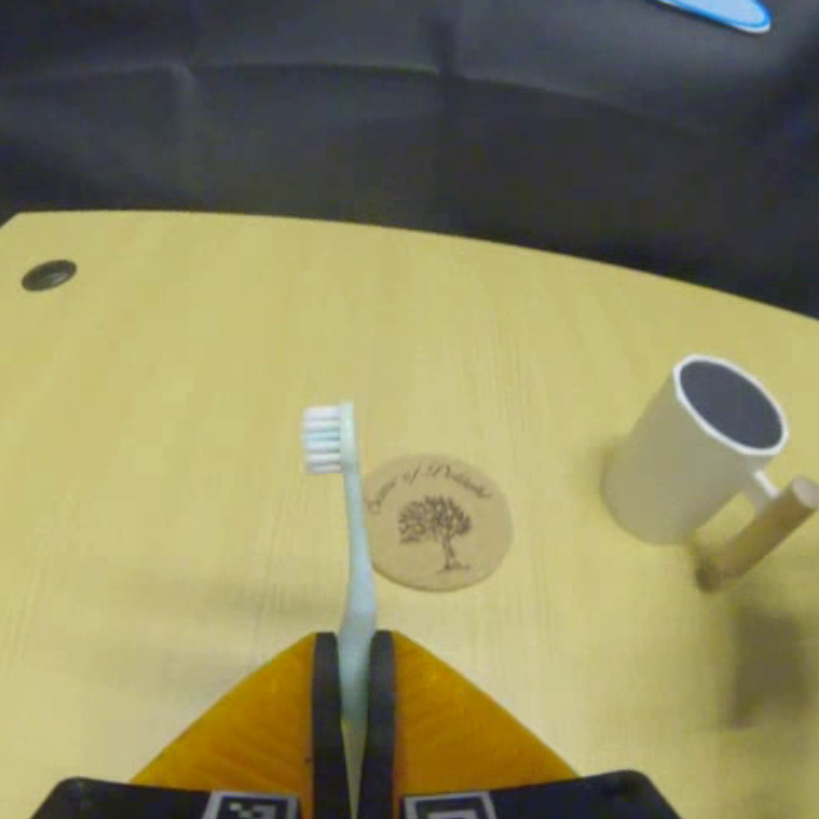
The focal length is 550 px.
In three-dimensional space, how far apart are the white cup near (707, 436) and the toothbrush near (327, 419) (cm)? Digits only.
22.9
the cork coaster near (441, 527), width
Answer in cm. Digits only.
9.1
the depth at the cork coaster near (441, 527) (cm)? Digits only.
33.0
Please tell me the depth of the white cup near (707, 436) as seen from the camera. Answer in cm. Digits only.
26.5
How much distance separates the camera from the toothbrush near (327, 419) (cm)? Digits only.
16.6
